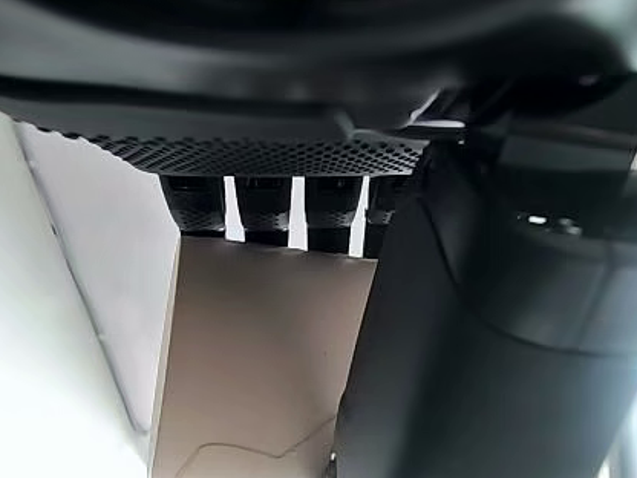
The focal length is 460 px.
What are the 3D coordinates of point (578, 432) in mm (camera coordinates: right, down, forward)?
(34, 26, 61)

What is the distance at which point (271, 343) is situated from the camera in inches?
5.21

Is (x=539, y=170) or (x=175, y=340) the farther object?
(x=175, y=340)

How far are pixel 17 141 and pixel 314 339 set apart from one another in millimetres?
630

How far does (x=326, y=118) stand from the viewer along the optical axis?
6.1cm

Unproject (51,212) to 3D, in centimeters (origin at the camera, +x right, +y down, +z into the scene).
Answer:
(-38.4, -3.8, 66.1)

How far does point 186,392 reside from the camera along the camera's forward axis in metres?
0.131

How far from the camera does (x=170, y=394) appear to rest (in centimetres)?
13.1

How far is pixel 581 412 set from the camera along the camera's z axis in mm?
60

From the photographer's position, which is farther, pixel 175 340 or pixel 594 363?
pixel 175 340

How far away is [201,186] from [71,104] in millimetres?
66

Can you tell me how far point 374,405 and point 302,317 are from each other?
0.198ft

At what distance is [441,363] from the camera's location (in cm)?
6.2

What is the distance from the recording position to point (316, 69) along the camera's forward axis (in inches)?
2.10

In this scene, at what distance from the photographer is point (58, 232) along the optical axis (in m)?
0.666

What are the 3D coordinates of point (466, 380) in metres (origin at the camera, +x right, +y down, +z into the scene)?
(0.019, 0.019, 0.061)

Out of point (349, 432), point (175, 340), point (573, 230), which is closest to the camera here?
point (573, 230)

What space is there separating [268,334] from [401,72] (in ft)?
0.308

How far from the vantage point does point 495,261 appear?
55 mm

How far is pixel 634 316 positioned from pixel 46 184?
0.740 m

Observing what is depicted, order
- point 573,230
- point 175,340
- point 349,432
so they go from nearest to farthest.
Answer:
1. point 573,230
2. point 349,432
3. point 175,340

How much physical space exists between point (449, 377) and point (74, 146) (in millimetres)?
726

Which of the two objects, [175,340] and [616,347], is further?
[175,340]
